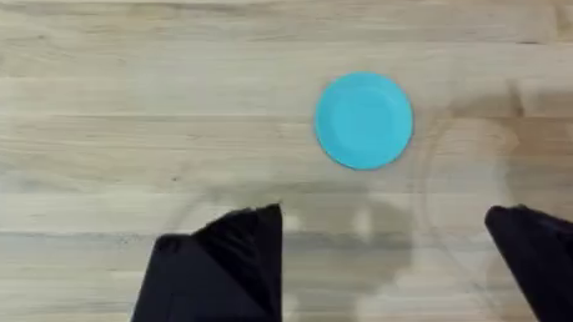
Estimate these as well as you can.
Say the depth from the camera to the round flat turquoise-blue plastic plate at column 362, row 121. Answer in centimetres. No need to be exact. 54 cm
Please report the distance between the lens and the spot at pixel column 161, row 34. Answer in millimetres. 553 mm
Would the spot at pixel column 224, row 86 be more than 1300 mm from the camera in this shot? no
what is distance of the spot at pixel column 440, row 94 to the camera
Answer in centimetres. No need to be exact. 55 cm
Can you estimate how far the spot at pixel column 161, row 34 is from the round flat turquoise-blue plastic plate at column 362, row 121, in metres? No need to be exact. 0.26 m
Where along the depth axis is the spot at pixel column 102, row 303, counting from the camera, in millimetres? 517 mm
